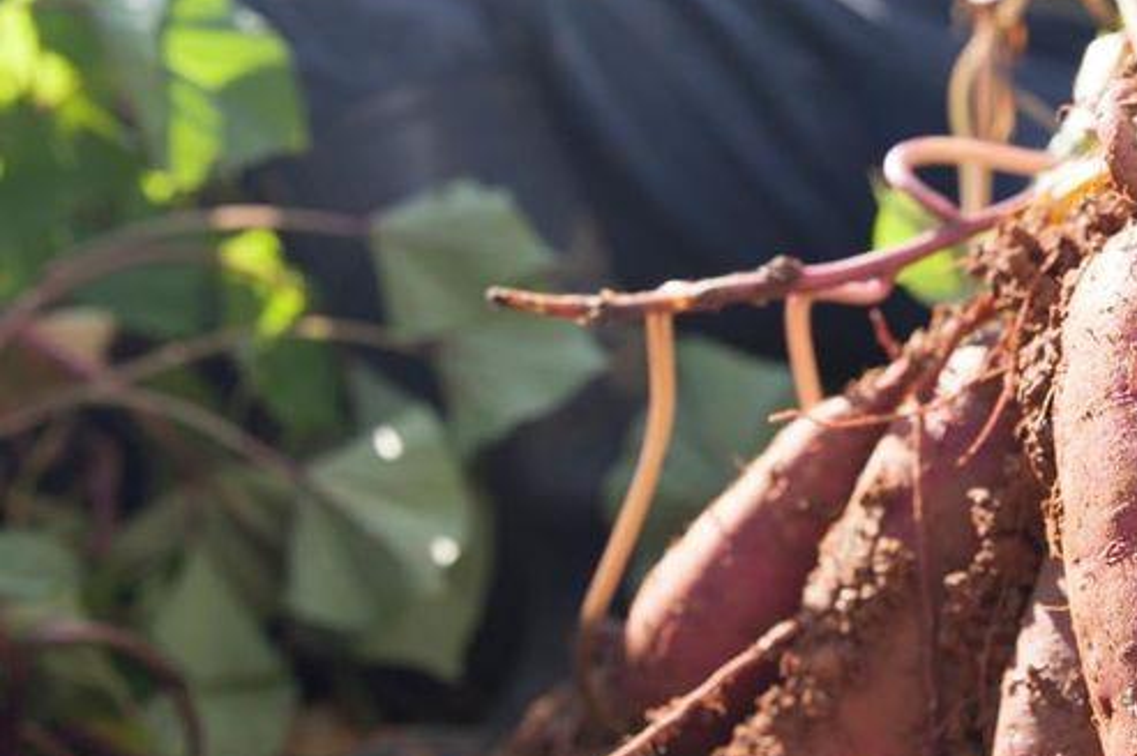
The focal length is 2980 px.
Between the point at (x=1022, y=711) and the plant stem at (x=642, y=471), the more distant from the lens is the plant stem at (x=642, y=471).
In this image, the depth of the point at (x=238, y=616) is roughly 0.994 m.
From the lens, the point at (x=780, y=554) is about 0.702 m away.
